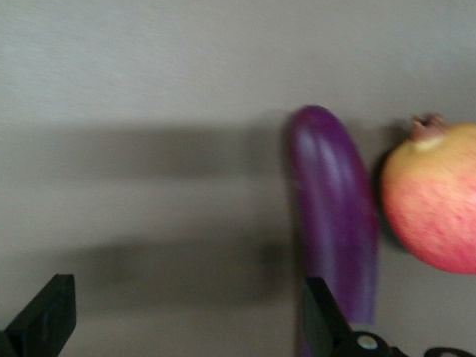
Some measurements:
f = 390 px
| dist the eggplant near x=332, y=182 to the pomegranate near x=456, y=180 | 5.5 cm |
| the eggplant width estimate | 4.0 cm |
| the eggplant real-world length | 11.3 cm |
| the pomegranate depth estimate | 17.5 cm |
